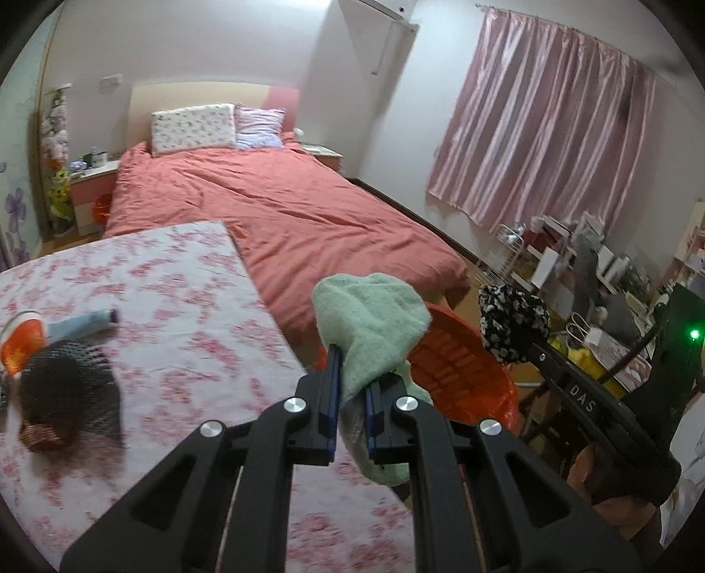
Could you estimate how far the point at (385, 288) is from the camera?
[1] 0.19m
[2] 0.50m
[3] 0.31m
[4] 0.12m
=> 4
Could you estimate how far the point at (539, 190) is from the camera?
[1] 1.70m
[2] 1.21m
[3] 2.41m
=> 1
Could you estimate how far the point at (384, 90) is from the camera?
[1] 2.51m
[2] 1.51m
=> 1
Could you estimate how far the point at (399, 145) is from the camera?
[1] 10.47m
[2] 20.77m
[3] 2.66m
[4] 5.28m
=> 3
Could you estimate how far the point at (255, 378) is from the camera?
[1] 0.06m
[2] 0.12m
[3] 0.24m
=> 3
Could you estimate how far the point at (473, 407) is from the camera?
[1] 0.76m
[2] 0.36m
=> 2
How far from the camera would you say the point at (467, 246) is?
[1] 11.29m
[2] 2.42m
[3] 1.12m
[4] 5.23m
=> 2
